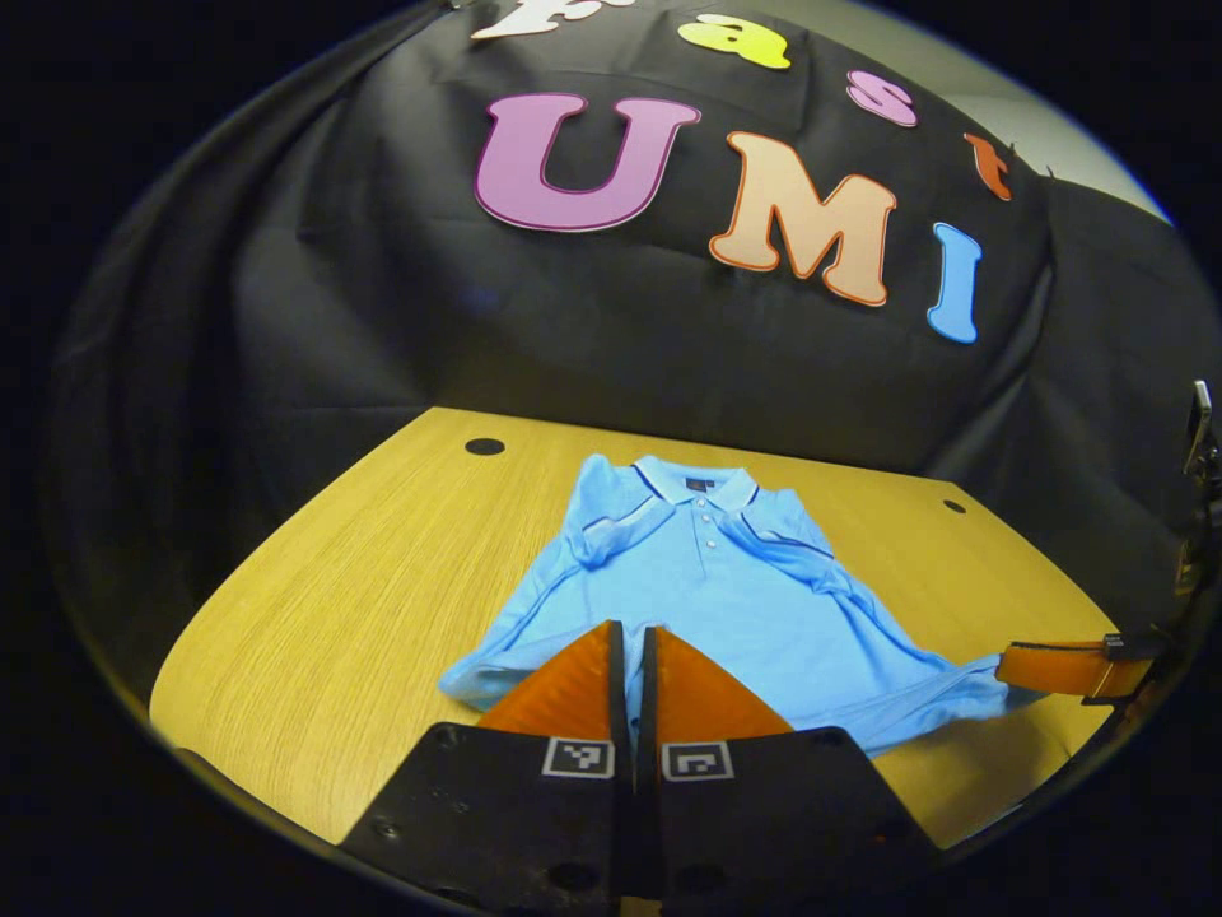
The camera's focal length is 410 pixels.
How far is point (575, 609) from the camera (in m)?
0.280
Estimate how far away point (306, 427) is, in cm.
51.3
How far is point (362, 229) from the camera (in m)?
0.410
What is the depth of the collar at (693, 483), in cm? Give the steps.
Physical span ≈ 14.6 cm
Endpoints: (641, 476), (756, 492)
Span in the image = sqrt((756 - 641)^2 + (492 - 476)^2) = 116 px
Depth = focal length * physical span / span in the image = 410 * 14.6 / 116 = 51.6 cm
